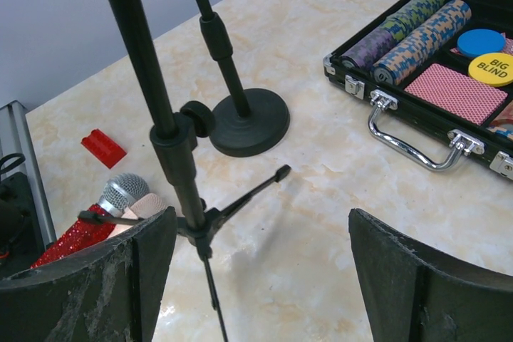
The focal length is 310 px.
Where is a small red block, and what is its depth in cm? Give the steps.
Pixel: (97, 142)
Edge pixels: (95, 156), (110, 139)
Size in the image = √((110 - 95)² + (156 - 139)²) = 23 px
Physical size ≈ 3.0 cm
Depth = focal length × physical size / size in the image = 310 × 3.0 / 23 = 40.4 cm
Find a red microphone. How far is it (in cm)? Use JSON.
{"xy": [127, 188], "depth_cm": 33.6}
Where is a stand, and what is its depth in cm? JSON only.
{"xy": [169, 144], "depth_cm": 15.0}
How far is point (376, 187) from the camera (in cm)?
32.4
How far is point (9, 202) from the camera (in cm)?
40.9
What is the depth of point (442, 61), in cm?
38.3
